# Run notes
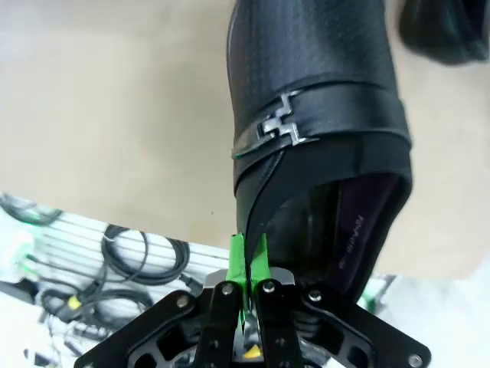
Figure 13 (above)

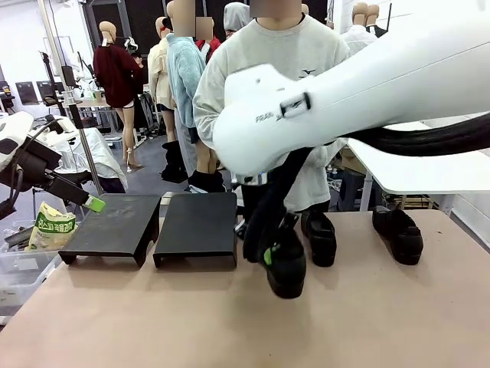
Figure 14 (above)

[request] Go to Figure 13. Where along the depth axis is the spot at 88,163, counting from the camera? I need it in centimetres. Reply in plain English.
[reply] 28.2 cm or so.
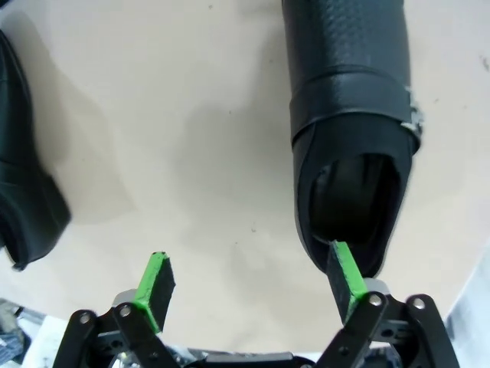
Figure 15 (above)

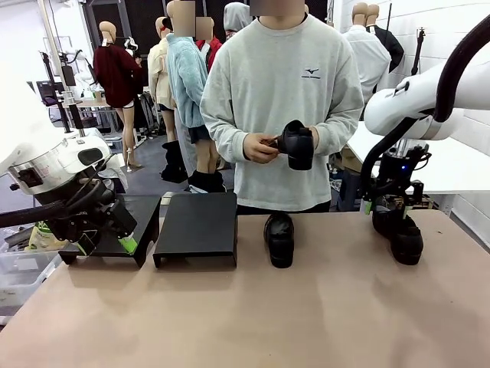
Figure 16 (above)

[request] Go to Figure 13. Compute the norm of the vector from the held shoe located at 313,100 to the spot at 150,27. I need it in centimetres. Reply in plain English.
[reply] About 21.5 cm.
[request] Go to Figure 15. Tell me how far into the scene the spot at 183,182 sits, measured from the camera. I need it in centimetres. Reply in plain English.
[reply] I'd say 25.6 cm.
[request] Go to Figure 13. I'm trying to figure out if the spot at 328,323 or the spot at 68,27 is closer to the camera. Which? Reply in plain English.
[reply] That's the spot at 328,323.
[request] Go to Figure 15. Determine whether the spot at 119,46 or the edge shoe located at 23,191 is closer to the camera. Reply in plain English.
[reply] The spot at 119,46, it seems.
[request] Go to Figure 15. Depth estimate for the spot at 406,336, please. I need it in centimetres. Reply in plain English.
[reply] The depth is 8.2 cm.
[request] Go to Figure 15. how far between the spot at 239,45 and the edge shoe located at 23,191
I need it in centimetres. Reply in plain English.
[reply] They're about 25.4 cm apart.
